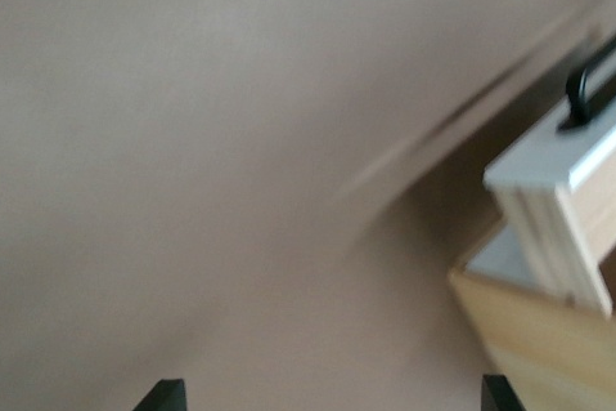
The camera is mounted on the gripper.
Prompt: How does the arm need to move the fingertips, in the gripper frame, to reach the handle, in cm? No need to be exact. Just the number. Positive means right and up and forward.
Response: +17, +11, +22

